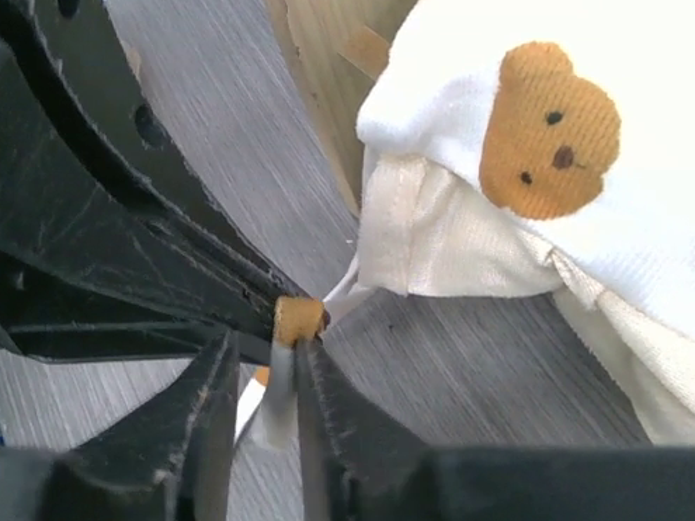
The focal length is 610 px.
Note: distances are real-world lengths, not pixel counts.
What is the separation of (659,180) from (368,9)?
11.5 cm

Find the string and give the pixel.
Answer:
(280, 398)

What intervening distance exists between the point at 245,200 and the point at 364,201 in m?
0.167

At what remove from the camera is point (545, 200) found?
145 millimetres

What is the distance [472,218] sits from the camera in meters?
0.178

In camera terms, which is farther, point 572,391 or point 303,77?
point 572,391

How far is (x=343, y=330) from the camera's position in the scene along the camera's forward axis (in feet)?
0.986

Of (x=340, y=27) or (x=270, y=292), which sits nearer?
(x=270, y=292)

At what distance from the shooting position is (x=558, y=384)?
273 mm

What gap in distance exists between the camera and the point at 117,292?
114mm

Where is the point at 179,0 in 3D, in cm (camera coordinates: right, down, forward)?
(-11.6, -17.8, 41.0)

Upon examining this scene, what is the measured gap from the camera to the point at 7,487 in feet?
0.123

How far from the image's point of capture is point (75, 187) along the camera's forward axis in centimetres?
10.2

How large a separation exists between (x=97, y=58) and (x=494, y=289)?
0.413 feet

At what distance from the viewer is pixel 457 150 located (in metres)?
0.164

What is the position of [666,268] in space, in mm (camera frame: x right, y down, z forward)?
(65, 2, 132)

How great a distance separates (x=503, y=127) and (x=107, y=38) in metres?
0.088

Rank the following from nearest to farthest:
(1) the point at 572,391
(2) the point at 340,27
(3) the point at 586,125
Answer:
(3) the point at 586,125 < (2) the point at 340,27 < (1) the point at 572,391
